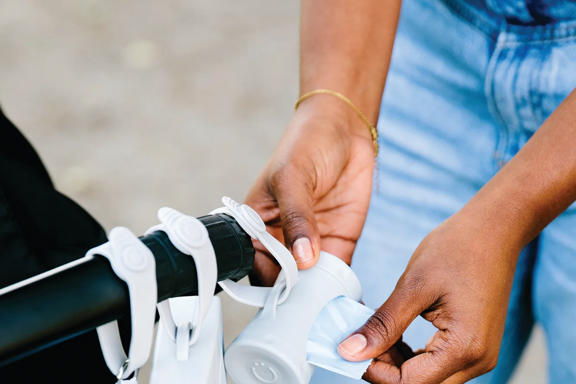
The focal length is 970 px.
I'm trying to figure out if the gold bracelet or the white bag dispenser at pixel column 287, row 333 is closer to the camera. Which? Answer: the white bag dispenser
